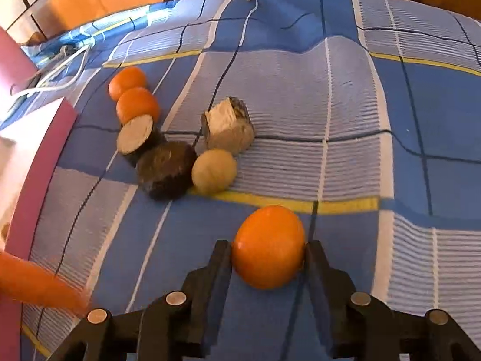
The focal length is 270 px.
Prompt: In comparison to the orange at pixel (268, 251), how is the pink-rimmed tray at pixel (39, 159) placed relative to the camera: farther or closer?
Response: Farther

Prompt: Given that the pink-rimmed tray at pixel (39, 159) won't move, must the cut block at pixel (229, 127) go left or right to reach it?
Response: Left

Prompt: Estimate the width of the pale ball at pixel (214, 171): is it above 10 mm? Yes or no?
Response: Yes

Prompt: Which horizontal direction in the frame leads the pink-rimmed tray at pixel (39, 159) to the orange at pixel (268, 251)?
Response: Right

